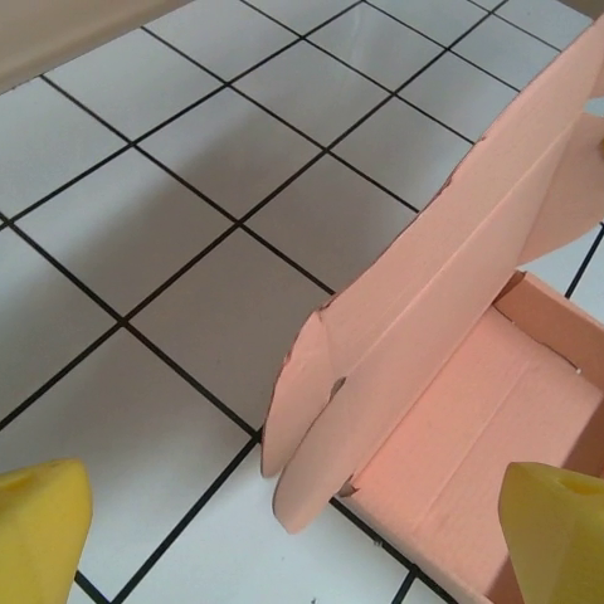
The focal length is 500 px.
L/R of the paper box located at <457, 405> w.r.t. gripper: right
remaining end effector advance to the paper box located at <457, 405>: 16.2 cm
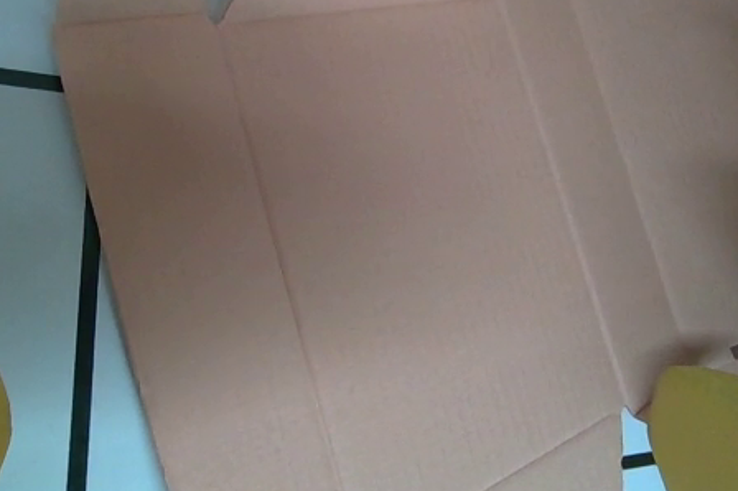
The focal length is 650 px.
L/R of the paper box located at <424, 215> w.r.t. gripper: right
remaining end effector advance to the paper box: 9.6 cm
